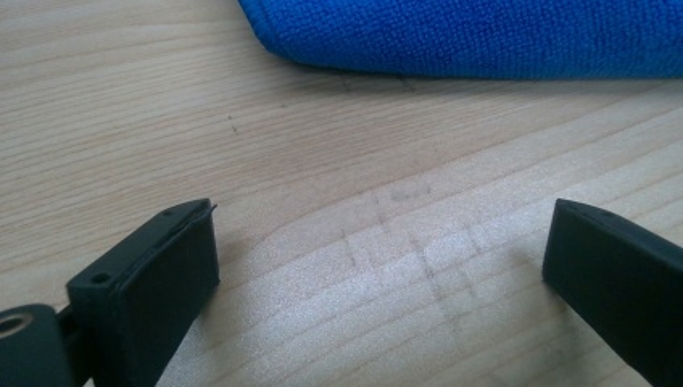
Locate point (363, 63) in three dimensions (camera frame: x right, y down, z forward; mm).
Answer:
(8, -50, 134)

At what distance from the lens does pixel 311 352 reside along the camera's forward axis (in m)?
0.10

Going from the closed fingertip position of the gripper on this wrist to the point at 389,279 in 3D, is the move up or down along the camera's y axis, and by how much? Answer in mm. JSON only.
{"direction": "down", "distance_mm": 18}

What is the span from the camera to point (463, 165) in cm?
12.2

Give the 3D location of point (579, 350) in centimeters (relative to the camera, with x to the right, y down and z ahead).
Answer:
(6.6, 4.4, 9.6)

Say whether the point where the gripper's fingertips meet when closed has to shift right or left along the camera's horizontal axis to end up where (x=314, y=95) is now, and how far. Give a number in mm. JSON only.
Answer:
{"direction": "left", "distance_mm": 20}

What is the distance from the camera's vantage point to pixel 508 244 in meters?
0.11

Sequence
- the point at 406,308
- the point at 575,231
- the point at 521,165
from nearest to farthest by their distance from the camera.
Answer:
1. the point at 575,231
2. the point at 406,308
3. the point at 521,165

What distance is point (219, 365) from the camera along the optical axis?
94mm

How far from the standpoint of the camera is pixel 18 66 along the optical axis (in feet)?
0.45

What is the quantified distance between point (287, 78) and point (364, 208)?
63 mm

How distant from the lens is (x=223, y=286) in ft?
0.34

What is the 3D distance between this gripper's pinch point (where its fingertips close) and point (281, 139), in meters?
0.04

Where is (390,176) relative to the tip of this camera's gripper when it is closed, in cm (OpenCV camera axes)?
(0.7, -1.3, 0.6)

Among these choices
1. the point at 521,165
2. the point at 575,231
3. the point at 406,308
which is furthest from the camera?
the point at 521,165

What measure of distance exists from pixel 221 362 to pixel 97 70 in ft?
0.40

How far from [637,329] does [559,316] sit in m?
0.04

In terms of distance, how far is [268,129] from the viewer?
5.08 inches

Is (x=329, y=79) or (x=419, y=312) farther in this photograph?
(x=329, y=79)

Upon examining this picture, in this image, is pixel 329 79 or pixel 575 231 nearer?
pixel 575 231

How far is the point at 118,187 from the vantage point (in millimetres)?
119

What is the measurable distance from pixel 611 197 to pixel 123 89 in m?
0.18

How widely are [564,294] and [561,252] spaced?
0.052ft

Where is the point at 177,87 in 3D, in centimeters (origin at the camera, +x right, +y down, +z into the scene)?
(-6.5, -4.2, 13.7)

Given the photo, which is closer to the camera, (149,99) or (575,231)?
(575,231)

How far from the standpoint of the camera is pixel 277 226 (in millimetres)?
113

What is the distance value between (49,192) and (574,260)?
0.16 metres
